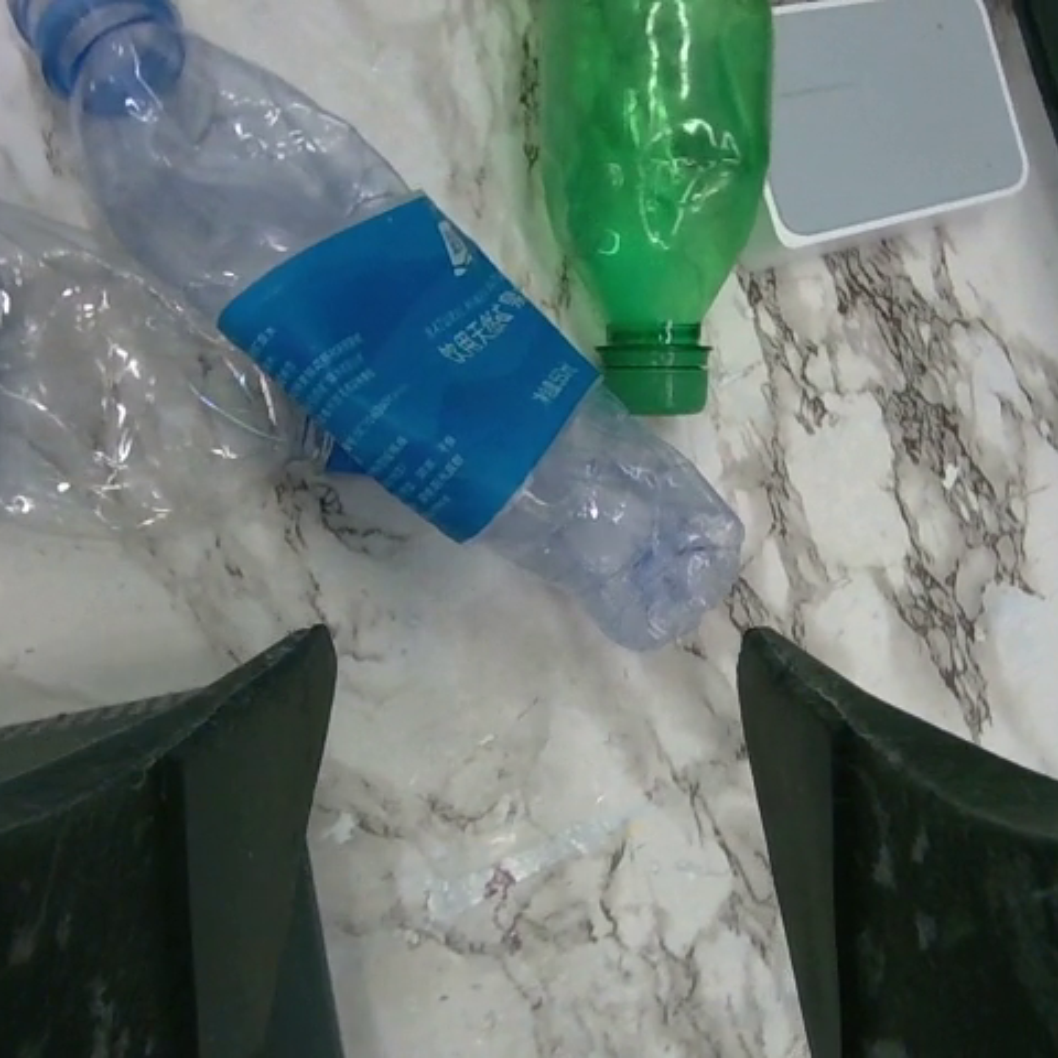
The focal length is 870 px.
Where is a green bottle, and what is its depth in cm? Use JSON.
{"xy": [655, 87], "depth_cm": 20.3}
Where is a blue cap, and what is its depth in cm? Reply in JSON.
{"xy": [62, 49], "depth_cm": 18.1}
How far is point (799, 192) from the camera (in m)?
0.25
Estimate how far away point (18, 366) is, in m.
0.17
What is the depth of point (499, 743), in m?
0.24
